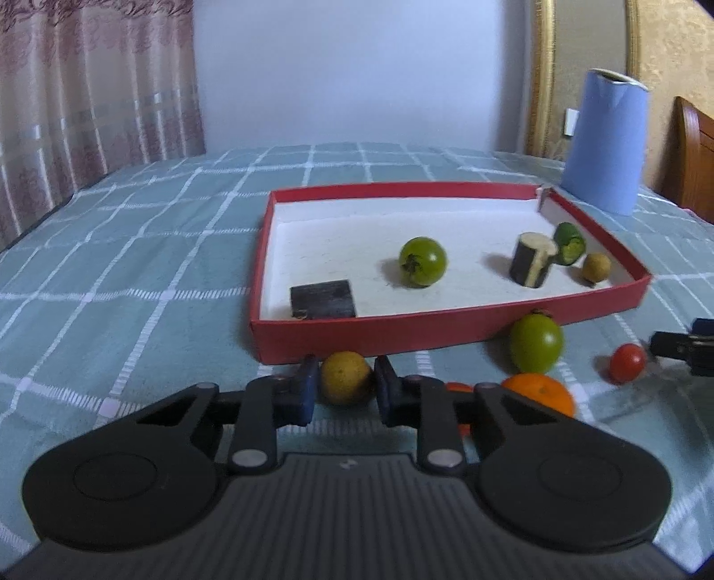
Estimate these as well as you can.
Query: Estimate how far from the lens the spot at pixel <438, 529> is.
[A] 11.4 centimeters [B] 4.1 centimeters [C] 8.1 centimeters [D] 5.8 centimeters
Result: [B]
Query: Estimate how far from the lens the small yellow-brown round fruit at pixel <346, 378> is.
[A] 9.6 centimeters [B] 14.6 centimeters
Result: [B]
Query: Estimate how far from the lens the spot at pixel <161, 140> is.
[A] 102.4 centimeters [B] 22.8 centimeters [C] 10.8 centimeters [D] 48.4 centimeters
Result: [A]
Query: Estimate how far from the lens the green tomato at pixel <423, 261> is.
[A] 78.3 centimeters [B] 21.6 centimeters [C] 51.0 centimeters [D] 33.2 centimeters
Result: [B]
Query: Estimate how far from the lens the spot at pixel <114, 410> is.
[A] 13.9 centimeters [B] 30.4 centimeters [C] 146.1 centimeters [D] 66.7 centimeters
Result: [A]
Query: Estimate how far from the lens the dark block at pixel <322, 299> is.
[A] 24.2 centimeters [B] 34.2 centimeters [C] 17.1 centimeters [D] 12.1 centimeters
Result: [C]
